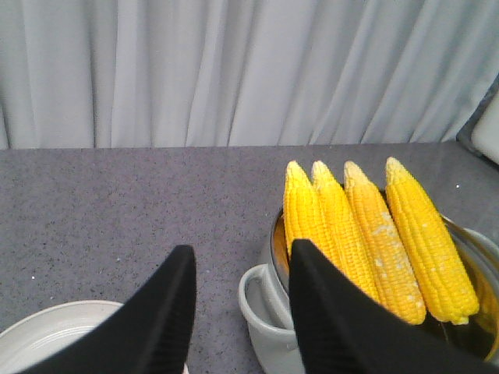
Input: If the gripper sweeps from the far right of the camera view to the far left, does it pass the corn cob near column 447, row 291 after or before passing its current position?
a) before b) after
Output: a
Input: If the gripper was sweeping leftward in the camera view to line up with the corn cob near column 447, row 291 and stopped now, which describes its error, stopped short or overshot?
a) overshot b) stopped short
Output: a
